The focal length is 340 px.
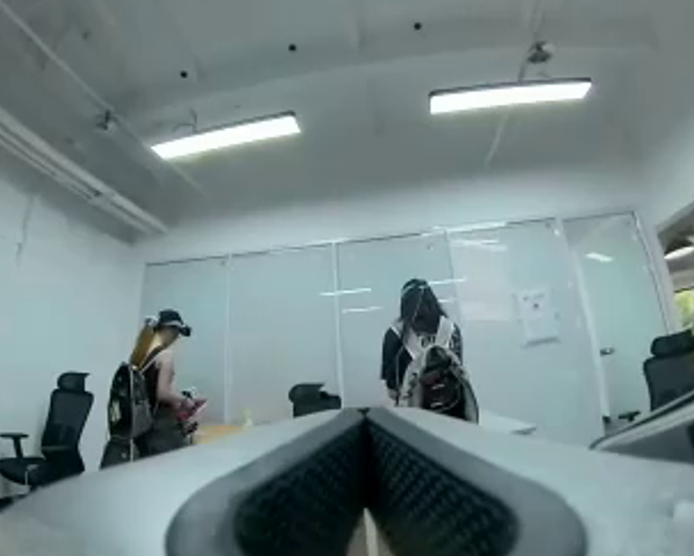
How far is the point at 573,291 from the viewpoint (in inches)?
102.59

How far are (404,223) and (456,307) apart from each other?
85.8 cm

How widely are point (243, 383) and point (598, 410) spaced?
2909 millimetres

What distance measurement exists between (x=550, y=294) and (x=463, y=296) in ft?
2.429

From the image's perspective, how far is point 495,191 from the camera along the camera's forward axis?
9.545ft

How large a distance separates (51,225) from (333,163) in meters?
2.603

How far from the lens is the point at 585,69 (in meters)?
2.320

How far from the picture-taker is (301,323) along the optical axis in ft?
9.545

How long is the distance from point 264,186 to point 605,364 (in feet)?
11.352

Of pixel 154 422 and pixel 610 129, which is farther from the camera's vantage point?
pixel 610 129

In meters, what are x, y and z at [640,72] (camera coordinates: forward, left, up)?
(2.212, -2.681, 1.784)

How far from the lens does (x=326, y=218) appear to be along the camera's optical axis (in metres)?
3.106

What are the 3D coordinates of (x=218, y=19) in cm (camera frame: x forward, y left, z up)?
(200.0, 94.7, 184.7)

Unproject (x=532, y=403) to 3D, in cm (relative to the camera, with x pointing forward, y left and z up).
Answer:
(247.7, -142.9, -101.2)

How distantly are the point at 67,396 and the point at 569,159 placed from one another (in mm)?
4700

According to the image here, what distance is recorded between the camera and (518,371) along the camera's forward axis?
254.7 centimetres

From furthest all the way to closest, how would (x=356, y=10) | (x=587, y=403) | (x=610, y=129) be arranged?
1. (x=610, y=129)
2. (x=587, y=403)
3. (x=356, y=10)

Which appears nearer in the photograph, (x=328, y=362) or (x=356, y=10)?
(x=356, y=10)

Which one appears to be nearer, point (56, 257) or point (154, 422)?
point (154, 422)

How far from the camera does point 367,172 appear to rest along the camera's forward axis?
10.312 ft

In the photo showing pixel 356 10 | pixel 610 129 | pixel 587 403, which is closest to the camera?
pixel 356 10

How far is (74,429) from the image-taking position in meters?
2.007

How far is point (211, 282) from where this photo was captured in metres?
3.130
